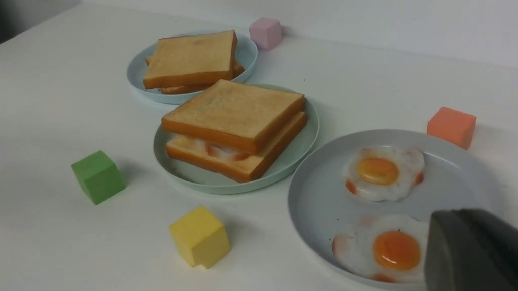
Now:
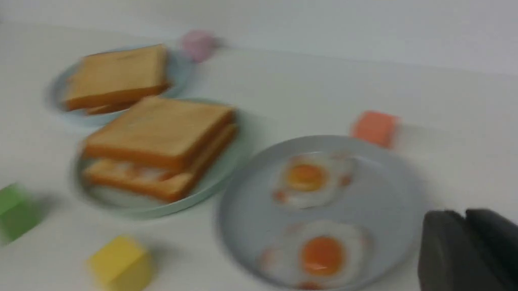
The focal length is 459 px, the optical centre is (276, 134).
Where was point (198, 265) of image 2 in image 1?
[269, 245]
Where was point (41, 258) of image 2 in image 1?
[122, 224]
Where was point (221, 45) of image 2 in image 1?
[288, 34]
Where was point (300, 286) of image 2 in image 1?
[373, 277]
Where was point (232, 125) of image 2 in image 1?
[303, 113]
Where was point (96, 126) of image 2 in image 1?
[174, 105]
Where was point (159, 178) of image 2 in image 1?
[234, 158]
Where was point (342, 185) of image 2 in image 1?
[416, 182]
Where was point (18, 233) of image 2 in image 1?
[101, 199]
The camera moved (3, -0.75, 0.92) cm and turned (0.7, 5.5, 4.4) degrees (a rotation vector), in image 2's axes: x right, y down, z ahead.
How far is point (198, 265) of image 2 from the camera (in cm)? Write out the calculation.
In image 1: (269, 245)
Lens distortion: small
Without the rotation = (269, 245) rotated by (-0.7, -5.5, -4.4) degrees = (234, 253)
Parallax in x = 234 − 198 = 36 px
Pixels from centre = 234 − 276 = -42 px
Depth = (focal length × move right − pixels from centre × move ahead) / parallax = (459 × 3 − (-42) × 0.92) / 36 = (1377 − (-38.64)) / 36 = 1415.64 / 36 = 39.3 cm
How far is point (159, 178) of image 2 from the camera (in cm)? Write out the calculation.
In image 1: (234, 158)
Lens distortion: small
Without the rotation = (234, 158) rotated by (-0.7, -5.5, -4.4) degrees = (191, 169)
Parallax in x = 191 − 159 = 32 px
Pixels from centre = 191 − 276 = -85 px
Depth = (focal length × move right − pixels from centre × move ahead) / parallax = (459 × 3 − (-85) × 0.92) / 32 = (1377 − (-78.2)) / 32 = 1455.2 / 32 = 45.5 cm
